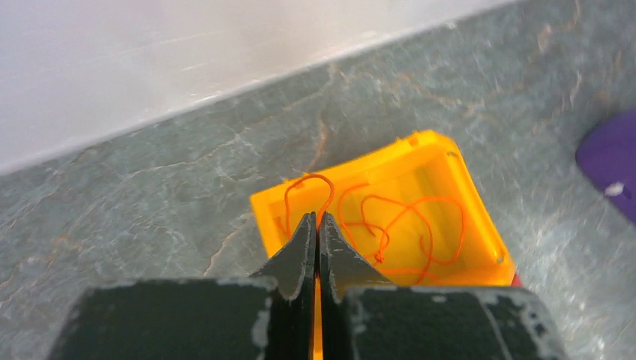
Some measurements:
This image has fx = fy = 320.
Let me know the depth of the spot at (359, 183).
About 0.265 m.
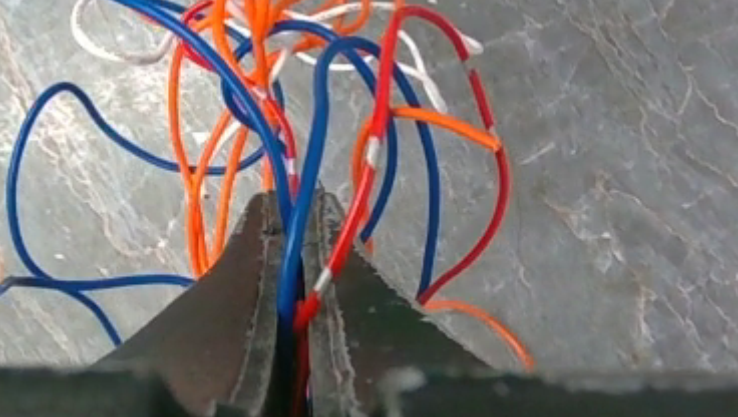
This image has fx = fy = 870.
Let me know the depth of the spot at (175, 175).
About 0.310 m.
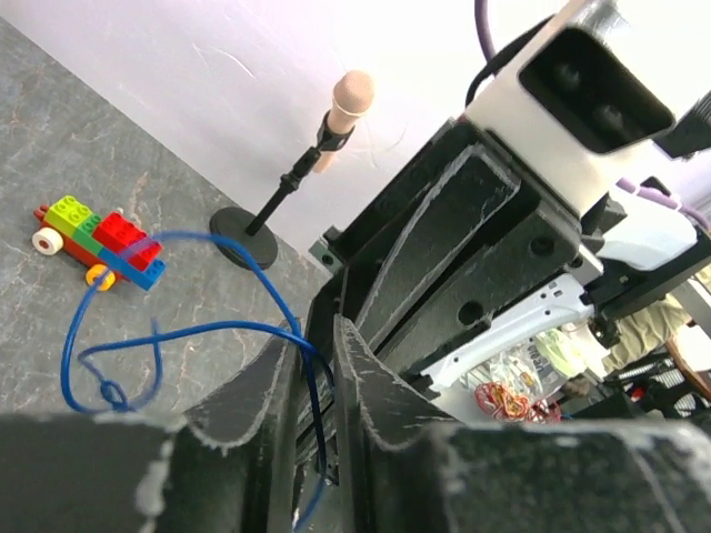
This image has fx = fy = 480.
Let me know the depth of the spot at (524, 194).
About 0.171 m.
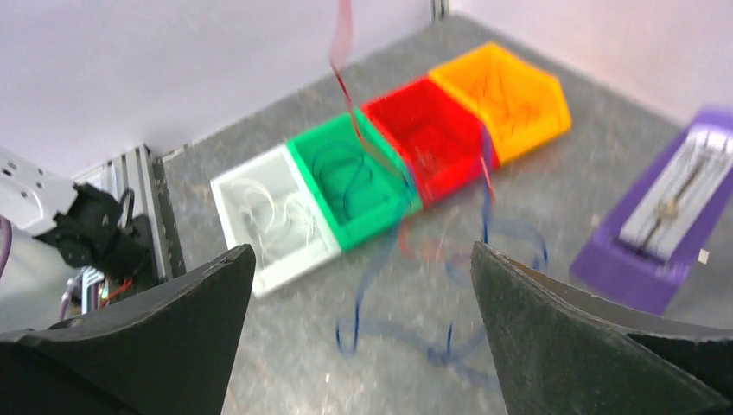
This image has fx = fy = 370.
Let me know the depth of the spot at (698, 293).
About 0.384 m.
